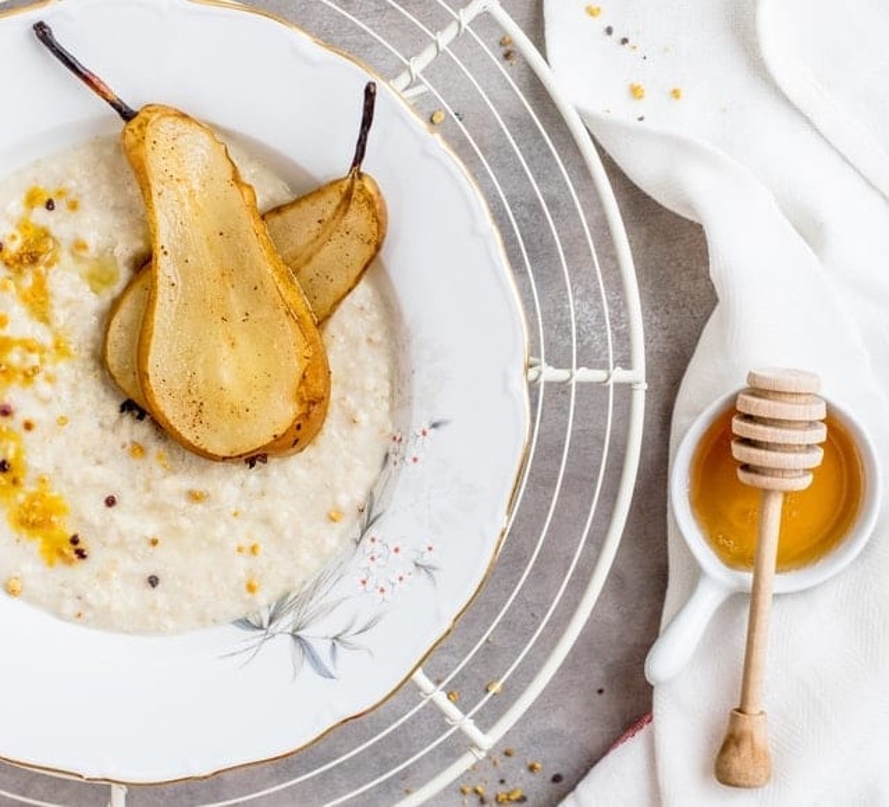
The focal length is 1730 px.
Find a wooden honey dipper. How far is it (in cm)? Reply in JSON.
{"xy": [770, 469], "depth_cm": 53.5}
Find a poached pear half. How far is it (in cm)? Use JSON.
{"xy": [220, 304], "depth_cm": 50.1}
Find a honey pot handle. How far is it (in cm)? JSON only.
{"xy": [685, 630], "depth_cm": 56.0}
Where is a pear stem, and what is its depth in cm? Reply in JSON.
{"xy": [82, 71], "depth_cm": 49.4}
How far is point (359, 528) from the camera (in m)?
0.53
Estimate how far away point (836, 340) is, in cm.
56.4
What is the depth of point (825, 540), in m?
0.56
